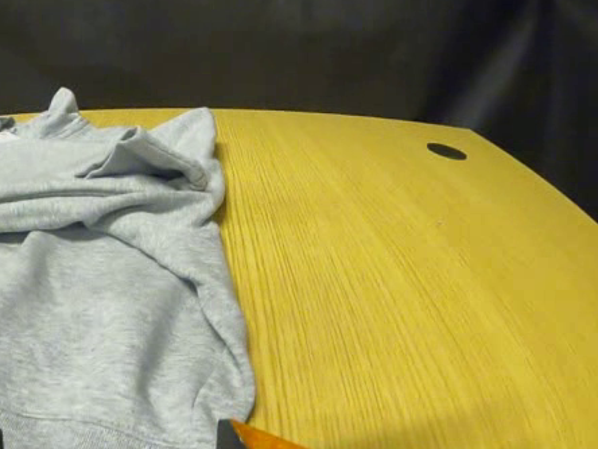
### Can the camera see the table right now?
Yep.

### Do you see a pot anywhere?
Nope.

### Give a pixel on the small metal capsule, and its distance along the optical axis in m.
I can't tell, because I don't see any small metal capsule.

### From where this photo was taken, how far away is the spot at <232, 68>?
0.584 m or so.

